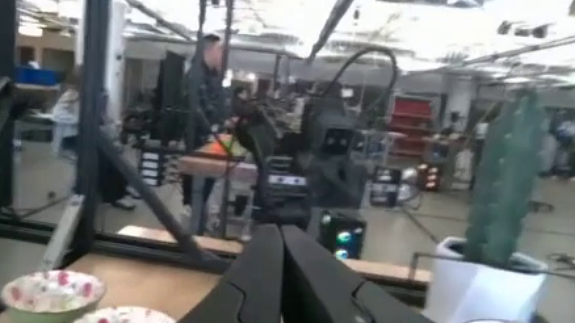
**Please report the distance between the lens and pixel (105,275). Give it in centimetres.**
Roughly 74.7 centimetres.

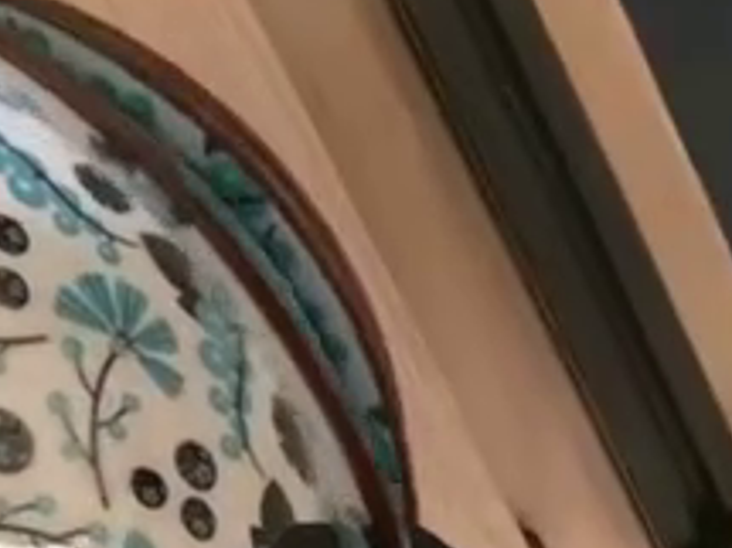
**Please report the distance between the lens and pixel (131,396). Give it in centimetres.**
Roughly 12.2 centimetres.

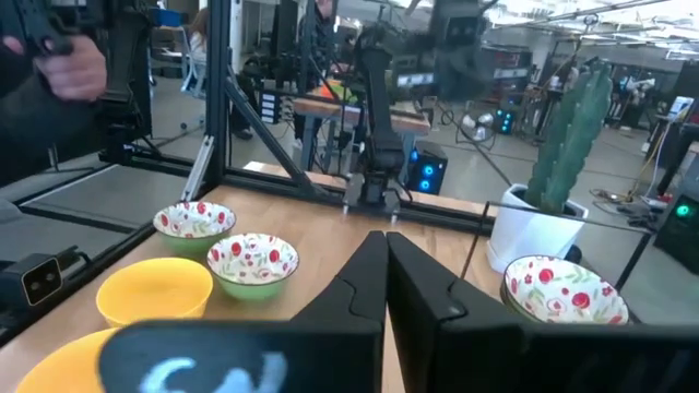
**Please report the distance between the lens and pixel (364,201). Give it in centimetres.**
Roughly 82.9 centimetres.

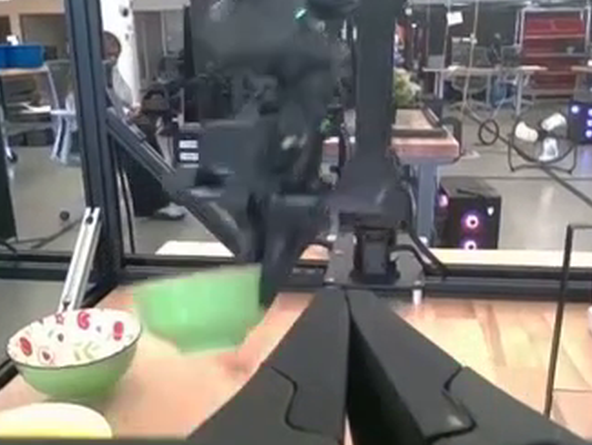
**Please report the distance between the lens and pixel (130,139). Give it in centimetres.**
Roughly 83.3 centimetres.

